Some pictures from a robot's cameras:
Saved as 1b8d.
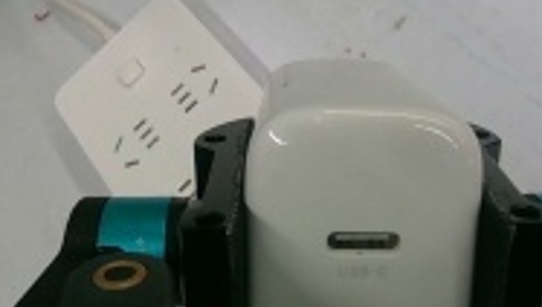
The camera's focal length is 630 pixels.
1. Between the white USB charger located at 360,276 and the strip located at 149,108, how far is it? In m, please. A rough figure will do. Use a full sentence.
The straight-line distance between the strip located at 149,108 and the white USB charger located at 360,276 is 0.23 m.
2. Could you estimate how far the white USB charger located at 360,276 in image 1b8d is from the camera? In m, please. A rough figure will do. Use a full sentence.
From the lens, the white USB charger located at 360,276 in image 1b8d is about 0.08 m away.
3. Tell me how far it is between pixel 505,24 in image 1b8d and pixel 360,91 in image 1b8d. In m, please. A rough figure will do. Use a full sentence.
A string stretched from pixel 505,24 in image 1b8d to pixel 360,91 in image 1b8d would measure 0.23 m.
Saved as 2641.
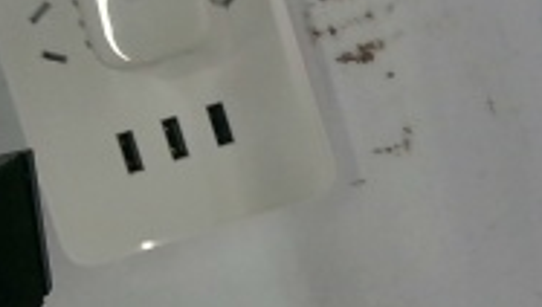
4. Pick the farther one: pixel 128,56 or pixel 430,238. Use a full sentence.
Of the pair pixel 128,56 and pixel 430,238, the one farther out is pixel 430,238.
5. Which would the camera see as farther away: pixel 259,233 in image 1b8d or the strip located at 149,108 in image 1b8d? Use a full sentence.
As for pixel 259,233 in image 1b8d and the strip located at 149,108 in image 1b8d, the farther away is the strip located at 149,108 in image 1b8d.
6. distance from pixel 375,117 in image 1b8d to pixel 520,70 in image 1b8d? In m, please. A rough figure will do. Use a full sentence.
The 3D distance between pixel 375,117 in image 1b8d and pixel 520,70 in image 1b8d comes to 0.22 m.
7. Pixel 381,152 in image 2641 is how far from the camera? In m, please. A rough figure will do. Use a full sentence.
The z-distance from the camera to pixel 381,152 in image 2641 is 0.21 m.
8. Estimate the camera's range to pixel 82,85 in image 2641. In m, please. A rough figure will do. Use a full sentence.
Relative to the camera, pixel 82,85 in image 2641 sits at a depth of 0.18 m.
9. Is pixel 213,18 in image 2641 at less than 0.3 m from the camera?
Yep.
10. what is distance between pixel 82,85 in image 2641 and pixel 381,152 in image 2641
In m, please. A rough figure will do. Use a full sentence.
The actual distance between pixel 82,85 in image 2641 and pixel 381,152 in image 2641 is close to 0.10 m.
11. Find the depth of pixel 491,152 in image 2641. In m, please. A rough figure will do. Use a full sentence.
Pixel 491,152 in image 2641 is at a depth of 0.21 m.
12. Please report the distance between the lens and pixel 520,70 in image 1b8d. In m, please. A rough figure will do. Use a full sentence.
From the lens, pixel 520,70 in image 1b8d is about 0.28 m away.
